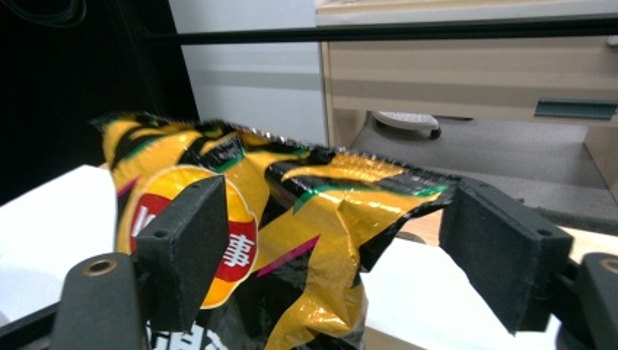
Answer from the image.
Is the gap between the camera and the point at x=535, y=98 smaller than 70 cm?
=> No
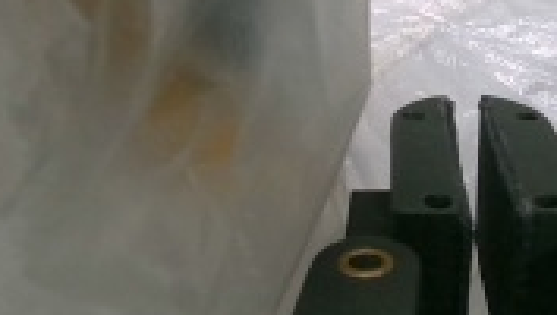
Is the gap between the camera and the point at x=313, y=222 smaller than 30 cm?
=> Yes
